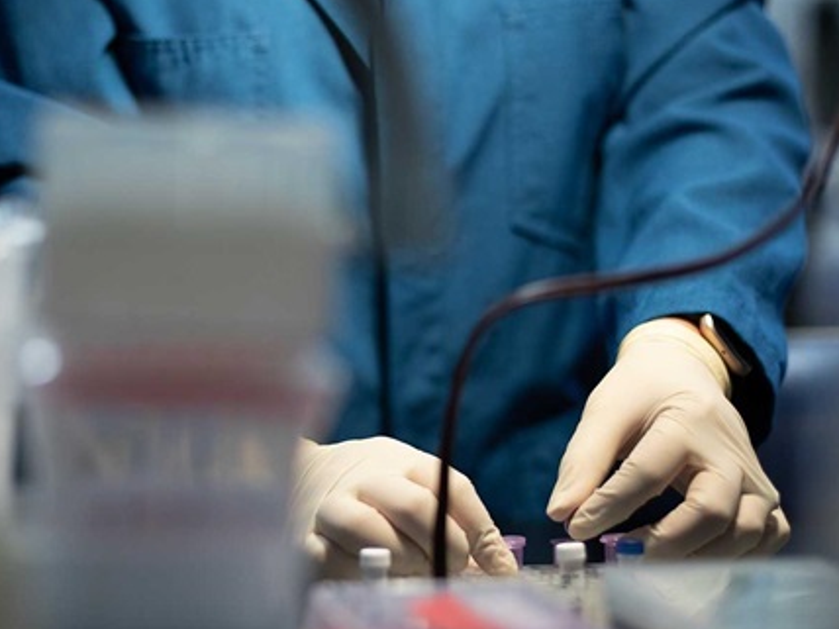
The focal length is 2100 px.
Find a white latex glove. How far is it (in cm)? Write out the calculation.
Pixel: (667, 453)
Opposite edges: (622, 341), (726, 557)
Size in pixels = √((726 - 622)² + (557 - 341)²) = 240 px
Physical size ≈ 13.1 cm
Depth = focal length × physical size / size in pixels = 2100 × 13.1 / 240 = 114.6 cm
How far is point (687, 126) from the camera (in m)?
1.45
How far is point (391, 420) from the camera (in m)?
1.47
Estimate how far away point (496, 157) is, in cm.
147.1
